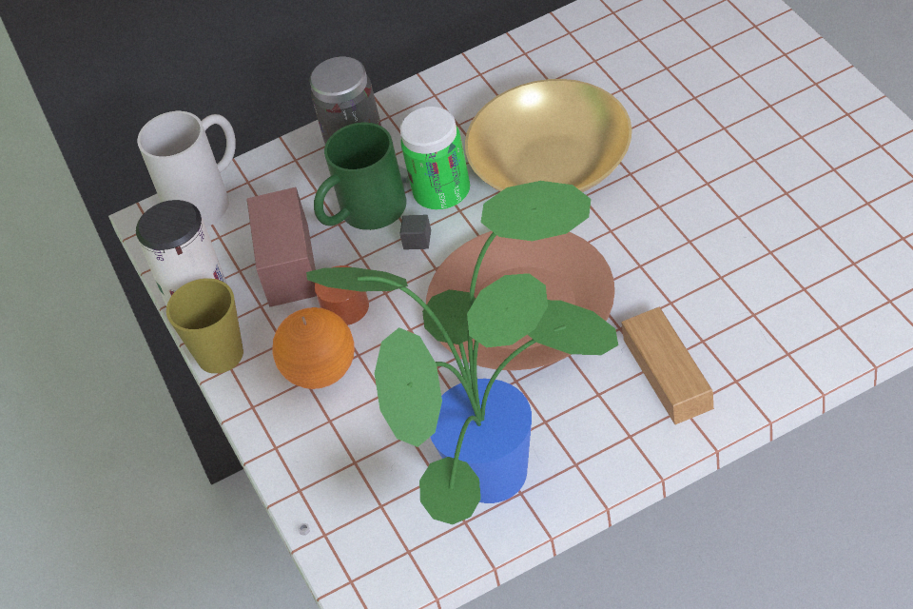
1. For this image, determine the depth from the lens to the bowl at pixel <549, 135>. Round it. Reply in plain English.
About 6 ft.
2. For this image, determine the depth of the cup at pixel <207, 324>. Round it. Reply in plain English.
About 6 ft.
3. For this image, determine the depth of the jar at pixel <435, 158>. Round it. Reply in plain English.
About 6 ft.
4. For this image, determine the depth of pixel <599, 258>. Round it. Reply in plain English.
About 6 ft.
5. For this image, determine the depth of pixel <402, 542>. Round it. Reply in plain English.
About 5 ft.
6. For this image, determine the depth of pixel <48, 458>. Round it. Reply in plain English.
About 9 ft.
